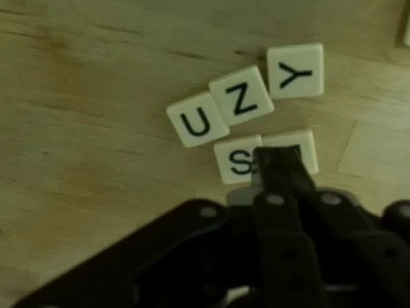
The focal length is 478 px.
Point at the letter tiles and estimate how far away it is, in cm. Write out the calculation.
Position in the image: (241, 96)
Opposite edges: (231, 73), (250, 119)
Apparent size = sqrt((250 - 231)^2 + (119 - 73)^2) = 50 px
Physical size ≈ 1.9 cm
Depth = focal length * physical size / apparent size = 478 * 1.9 / 50 = 18.2 cm
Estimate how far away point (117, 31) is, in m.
0.171
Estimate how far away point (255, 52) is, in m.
0.169
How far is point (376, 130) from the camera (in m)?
0.178
